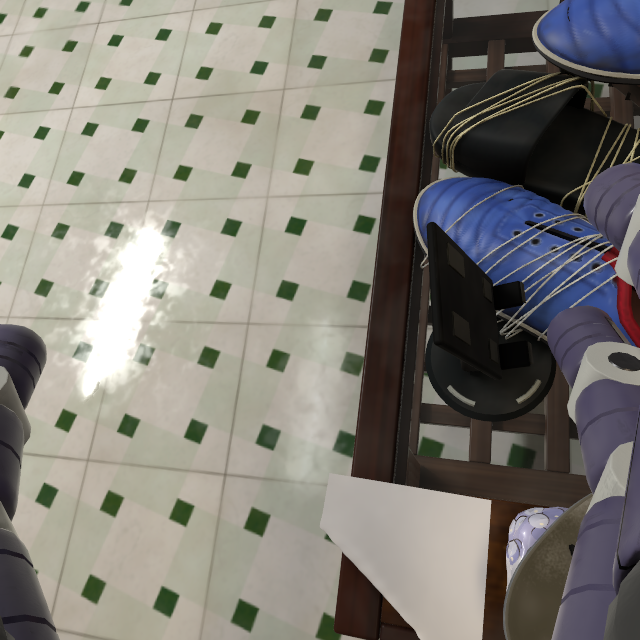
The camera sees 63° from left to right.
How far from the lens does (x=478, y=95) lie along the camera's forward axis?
390mm

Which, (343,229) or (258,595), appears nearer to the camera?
(258,595)

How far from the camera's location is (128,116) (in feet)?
3.682

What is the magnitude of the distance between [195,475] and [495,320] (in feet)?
2.139

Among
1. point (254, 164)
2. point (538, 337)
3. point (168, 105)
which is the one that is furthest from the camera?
point (168, 105)

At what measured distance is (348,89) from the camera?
1012 millimetres

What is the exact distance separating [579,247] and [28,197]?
1.137 metres

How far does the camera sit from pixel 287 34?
3.599ft

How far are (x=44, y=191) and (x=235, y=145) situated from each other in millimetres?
431

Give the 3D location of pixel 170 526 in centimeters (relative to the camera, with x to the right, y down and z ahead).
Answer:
(-23.2, 32.1, 80.7)

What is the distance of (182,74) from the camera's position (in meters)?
1.128

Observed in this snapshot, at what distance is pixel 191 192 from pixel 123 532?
2.031 ft

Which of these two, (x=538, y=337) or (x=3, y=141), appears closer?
(x=538, y=337)

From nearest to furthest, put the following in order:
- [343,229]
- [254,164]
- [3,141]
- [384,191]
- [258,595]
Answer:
[384,191] < [258,595] < [343,229] < [254,164] < [3,141]

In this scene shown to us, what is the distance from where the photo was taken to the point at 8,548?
126 mm

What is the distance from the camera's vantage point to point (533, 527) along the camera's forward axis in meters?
0.294

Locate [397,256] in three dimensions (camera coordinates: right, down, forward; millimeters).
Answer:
(61, -50, 411)

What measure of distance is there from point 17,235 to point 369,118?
2.485 ft

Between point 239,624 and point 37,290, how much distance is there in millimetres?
717

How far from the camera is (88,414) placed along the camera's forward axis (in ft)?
2.965

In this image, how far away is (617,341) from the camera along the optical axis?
0.194 metres

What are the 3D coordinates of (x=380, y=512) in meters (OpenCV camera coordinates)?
(0.041, 0.130, 0.350)

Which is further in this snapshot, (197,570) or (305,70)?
(305,70)
